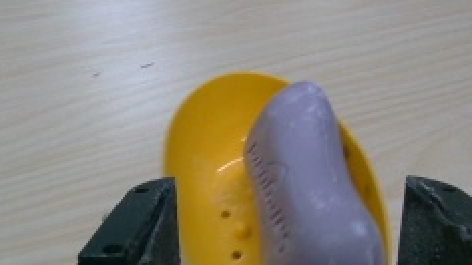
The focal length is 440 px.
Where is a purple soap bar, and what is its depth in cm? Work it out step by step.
Position in the image: (312, 207)
Opposite edges: (260, 223), (354, 188)
Apparent size = sqrt((354 - 260)^2 + (223 - 188)^2) = 100 px
Physical size ≈ 3.3 cm
Distance from the camera = focal length * physical size / apparent size = 440 * 3.3 / 100 = 14.5 cm
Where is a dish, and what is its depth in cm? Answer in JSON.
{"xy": [217, 207], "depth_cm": 18.6}
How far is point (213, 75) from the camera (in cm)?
28.5
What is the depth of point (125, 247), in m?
0.071
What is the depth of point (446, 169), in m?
0.237
